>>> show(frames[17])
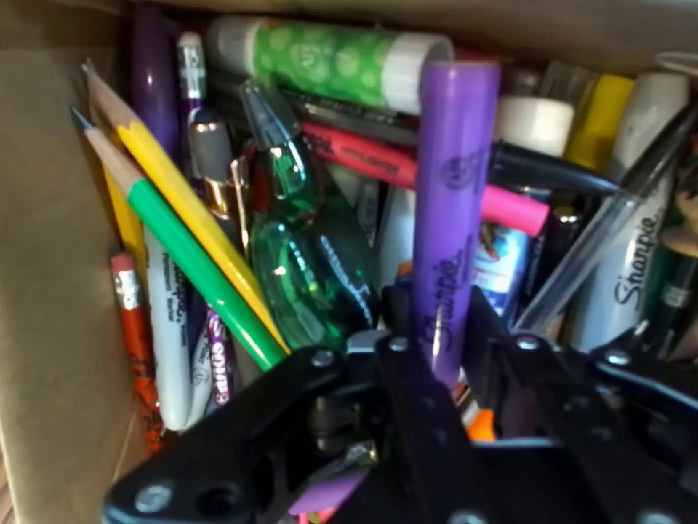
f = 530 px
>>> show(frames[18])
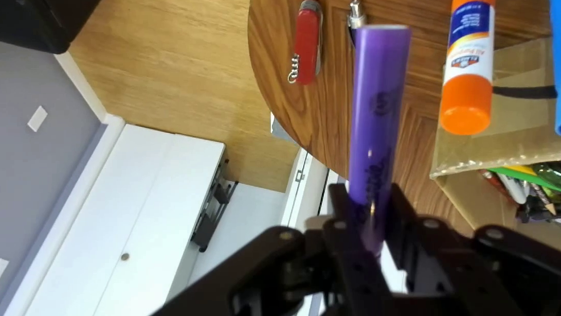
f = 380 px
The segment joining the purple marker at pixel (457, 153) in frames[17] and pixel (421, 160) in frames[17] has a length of 1 cm.
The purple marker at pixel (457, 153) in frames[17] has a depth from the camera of 12 cm.
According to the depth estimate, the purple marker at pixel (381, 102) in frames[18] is 12 cm from the camera.
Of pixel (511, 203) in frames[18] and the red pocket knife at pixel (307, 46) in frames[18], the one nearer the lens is the red pocket knife at pixel (307, 46) in frames[18].
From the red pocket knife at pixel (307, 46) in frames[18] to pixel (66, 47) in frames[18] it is 140 cm.
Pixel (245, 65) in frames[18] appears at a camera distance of 181 cm.
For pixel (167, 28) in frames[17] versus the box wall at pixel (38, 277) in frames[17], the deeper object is pixel (167, 28) in frames[17].
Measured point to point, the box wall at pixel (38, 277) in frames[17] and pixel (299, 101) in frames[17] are 8 cm apart.
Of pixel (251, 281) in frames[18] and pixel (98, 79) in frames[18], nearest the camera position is pixel (251, 281) in frames[18].
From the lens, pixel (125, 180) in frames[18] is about 246 cm away.
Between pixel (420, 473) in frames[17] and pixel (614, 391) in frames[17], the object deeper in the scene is pixel (614, 391) in frames[17].
